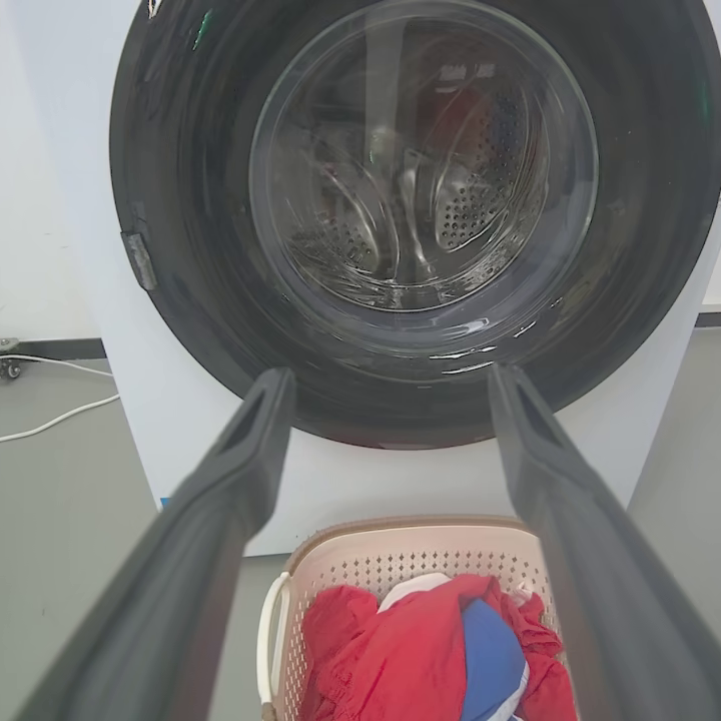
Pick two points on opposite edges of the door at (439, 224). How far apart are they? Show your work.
Actual size ≈ 48.0 cm
Endpoints: (120, 224), (704, 224)
Size in the image = 704 - 120 = 584 px
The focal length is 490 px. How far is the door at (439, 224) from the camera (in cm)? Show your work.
Depth = focal length × actual size / size in the image = 490 × 48.0 / 584 = 40.3 cm
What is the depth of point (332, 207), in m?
0.465
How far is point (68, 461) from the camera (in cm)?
83.1
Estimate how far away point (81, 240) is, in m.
0.408
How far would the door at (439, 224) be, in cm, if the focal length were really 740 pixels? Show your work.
Depth = focal length × actual size / size in the image = 740 × 48.0 / 584 = 60.8 cm
